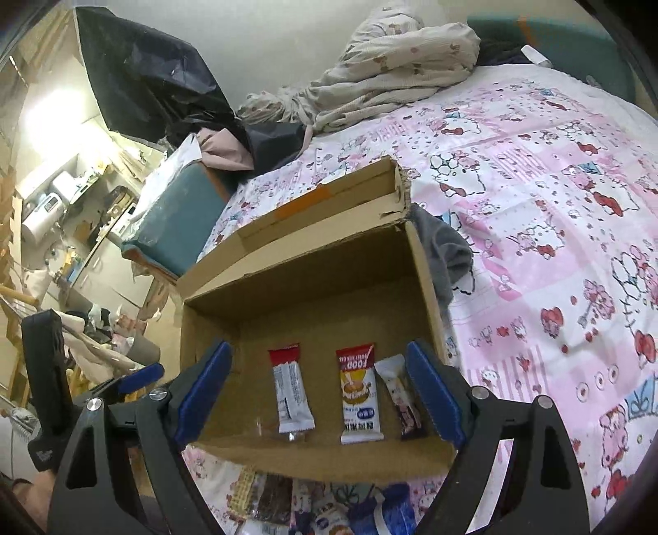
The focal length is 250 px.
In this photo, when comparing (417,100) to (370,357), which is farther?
(417,100)

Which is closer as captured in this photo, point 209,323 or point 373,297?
point 373,297

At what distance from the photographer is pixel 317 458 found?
0.189 metres

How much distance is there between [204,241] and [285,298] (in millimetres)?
535

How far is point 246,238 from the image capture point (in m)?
0.434

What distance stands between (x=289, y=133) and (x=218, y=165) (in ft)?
0.948

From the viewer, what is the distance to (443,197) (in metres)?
0.335

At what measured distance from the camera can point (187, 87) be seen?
751 millimetres

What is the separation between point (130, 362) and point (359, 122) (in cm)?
181.9

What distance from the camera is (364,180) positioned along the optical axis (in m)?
0.336

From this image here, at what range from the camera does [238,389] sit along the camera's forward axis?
0.323 m

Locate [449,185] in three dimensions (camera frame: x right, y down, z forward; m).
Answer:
(0.204, -0.138, 0.342)

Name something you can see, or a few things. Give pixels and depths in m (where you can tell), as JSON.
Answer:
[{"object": "small white-and-dark bar", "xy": [401, 406], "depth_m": 0.207}, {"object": "crumpled blanket", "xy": [394, 70], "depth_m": 0.619}, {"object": "grey cloth", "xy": [448, 246], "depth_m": 0.263}, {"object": "red-and-white snack bar", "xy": [289, 395], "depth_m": 0.270}, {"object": "teal cushion", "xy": [177, 215], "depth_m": 0.631}, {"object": "clear wrapper", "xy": [283, 434]}]

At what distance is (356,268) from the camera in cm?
23.9

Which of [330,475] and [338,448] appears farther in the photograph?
[338,448]

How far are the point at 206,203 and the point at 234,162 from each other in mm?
210

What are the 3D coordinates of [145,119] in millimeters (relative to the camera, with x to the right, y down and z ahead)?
(-893, -797, 893)

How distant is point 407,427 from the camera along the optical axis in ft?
0.648
